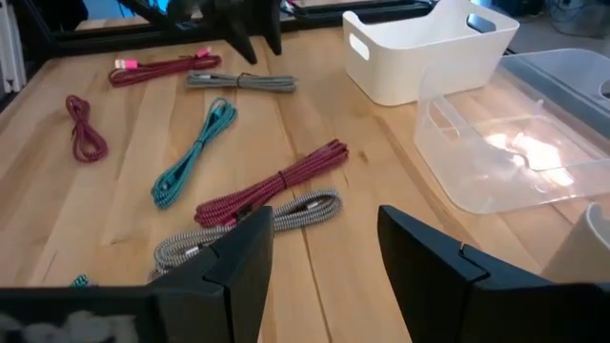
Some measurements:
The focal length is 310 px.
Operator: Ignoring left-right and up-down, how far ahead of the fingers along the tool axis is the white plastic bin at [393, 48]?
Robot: Around 27.1 centimeters
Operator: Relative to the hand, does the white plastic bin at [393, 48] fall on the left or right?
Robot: Right
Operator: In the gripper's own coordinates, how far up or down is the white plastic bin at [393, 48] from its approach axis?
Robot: 6.2 centimeters up
